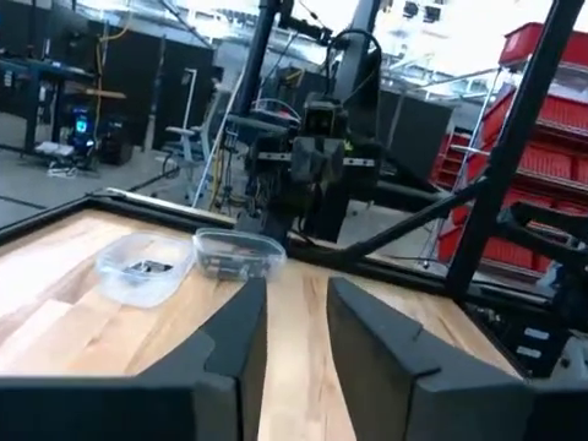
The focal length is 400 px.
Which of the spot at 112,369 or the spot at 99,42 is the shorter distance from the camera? The spot at 112,369.
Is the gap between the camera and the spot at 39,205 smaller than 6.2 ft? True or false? False.
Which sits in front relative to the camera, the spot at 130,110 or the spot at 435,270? The spot at 435,270.
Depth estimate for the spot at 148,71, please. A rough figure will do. Roughly 14 ft.
